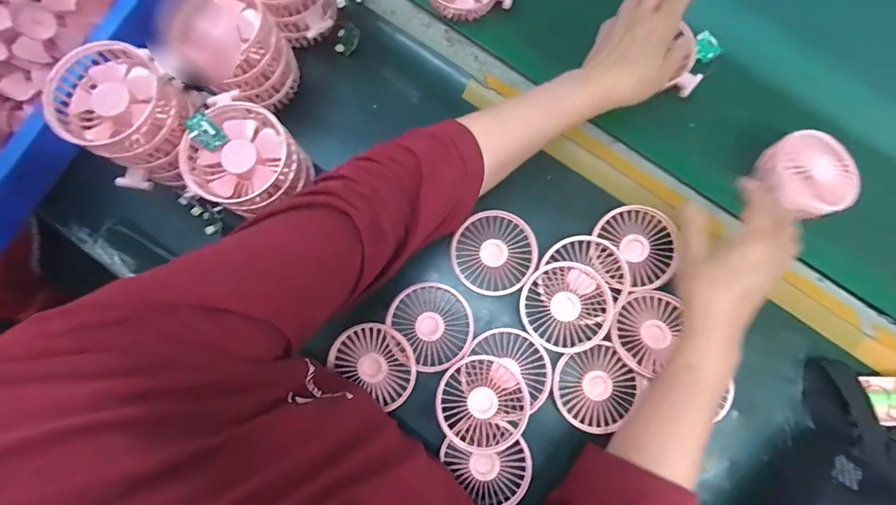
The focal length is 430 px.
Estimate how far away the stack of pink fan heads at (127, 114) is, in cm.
39.4
